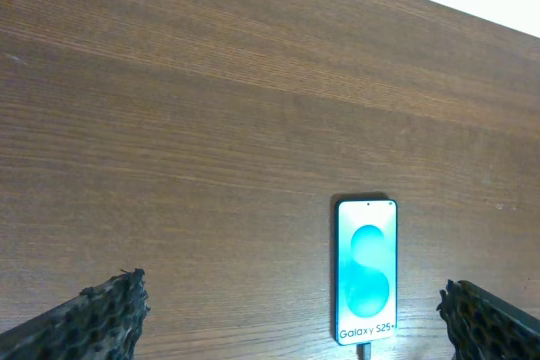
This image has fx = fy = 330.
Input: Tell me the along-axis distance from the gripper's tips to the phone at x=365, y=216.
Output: 23.4 centimeters
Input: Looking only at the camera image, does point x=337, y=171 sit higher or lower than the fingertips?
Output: Higher
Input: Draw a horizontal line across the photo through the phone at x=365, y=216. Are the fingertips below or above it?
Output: Below
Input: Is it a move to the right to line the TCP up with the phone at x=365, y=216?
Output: Yes
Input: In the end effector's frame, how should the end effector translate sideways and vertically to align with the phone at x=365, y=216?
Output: Right by 7.1 centimeters and down by 12.1 centimeters
